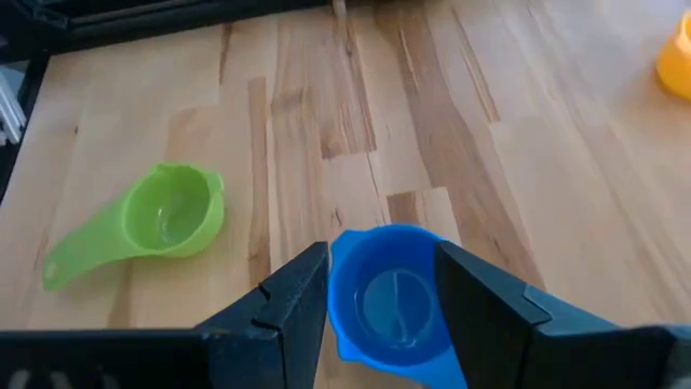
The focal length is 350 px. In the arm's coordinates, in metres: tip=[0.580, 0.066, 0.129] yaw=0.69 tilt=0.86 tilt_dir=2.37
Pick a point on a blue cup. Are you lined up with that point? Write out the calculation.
Blue cup: pixel (390, 297)
Where the gripper would land if lowered vertically: (393, 318)
Offset right in the image ≈ -0.002 m
Offset up in the image ≈ 0.012 m
Image right, in the arm's axes = (cos(yaw), sin(yaw)) = (cos(0.69), sin(0.69)) = (0.771, 0.637)
Image up, in the arm's axes = (-sin(yaw), cos(yaw)) = (-0.637, 0.771)
Move = offset right × image right + offset up × image up = -0.002 × (0.771, 0.637) + 0.012 × (-0.637, 0.771) = (-0.009, 0.008) m
New position = tip + move = (0.580, 0.066) + (-0.009, 0.008) = (0.571, 0.074) m
Length of the move = √((-0.009)² + 0.008²) = 0.012 m
Lined up (within 0.02 m)? 0.012 < 0.02, so yes
